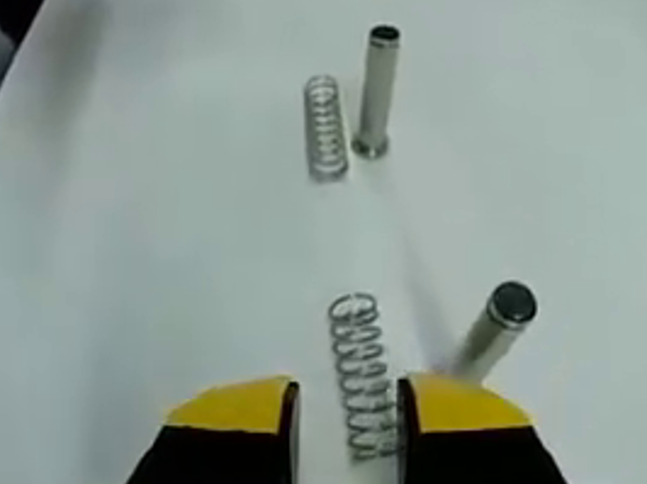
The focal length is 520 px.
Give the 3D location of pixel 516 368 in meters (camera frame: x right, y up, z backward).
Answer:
(0.063, -0.044, -0.160)

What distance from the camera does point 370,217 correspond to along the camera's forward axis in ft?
0.645

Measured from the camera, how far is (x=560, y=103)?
0.245 m

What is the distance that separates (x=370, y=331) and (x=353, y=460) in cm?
4.4

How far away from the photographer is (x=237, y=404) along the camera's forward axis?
0.331 ft

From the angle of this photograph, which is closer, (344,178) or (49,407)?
(49,407)

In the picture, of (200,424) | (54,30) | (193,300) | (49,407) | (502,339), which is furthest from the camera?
(54,30)

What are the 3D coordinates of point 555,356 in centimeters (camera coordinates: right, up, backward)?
(7.8, -4.1, -16.2)

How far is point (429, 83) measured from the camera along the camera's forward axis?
0.250 meters

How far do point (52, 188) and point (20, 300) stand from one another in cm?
5.6

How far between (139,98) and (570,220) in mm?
207

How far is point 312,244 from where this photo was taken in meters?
0.189

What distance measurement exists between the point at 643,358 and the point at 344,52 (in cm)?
20.9

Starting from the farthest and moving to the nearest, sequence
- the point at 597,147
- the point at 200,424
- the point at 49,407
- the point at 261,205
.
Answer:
1. the point at 597,147
2. the point at 261,205
3. the point at 49,407
4. the point at 200,424

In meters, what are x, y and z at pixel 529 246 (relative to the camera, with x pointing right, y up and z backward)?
(0.079, -0.004, -0.189)

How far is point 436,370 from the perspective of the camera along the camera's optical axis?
0.524 ft

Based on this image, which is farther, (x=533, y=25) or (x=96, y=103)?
(x=533, y=25)

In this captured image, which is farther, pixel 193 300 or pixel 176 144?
pixel 176 144

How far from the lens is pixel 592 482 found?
13.4 centimetres

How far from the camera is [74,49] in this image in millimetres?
262

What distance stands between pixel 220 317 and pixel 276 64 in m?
0.146

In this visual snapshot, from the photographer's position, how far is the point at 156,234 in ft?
0.617

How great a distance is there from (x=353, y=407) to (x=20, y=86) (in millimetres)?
238
